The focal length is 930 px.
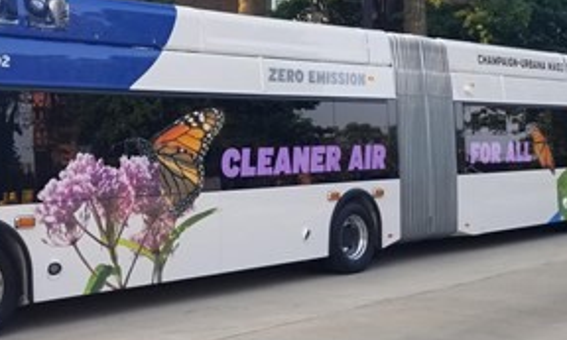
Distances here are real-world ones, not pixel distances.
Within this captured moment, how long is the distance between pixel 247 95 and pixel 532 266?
5.15 m

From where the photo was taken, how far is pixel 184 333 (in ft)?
28.6

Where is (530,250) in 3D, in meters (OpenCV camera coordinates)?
(3.92, 1.29, 15.45)

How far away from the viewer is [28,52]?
8529 mm

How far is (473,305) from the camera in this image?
10338 millimetres

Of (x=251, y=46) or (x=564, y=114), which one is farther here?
(x=564, y=114)

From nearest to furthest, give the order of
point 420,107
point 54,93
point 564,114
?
point 54,93 < point 420,107 < point 564,114

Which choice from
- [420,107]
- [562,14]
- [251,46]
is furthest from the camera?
[562,14]

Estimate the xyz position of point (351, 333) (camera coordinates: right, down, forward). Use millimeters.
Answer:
(624, 1520, 8794)

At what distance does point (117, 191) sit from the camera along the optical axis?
9.39 m

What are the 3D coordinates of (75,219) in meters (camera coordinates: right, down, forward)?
(-2.01, 0.48, 8.92)

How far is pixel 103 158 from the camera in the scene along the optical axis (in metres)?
9.24

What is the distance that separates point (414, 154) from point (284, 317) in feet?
16.1

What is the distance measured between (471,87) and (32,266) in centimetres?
861

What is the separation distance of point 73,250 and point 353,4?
2302cm

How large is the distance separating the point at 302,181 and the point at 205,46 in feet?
7.47

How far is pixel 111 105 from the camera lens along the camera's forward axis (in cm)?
929

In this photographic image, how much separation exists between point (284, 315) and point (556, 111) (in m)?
9.19

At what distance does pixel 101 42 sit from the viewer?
9235 mm

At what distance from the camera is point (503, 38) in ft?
96.1

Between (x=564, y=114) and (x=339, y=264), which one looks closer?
(x=339, y=264)

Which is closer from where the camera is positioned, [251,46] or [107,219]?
[107,219]

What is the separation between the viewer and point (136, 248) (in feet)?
31.4
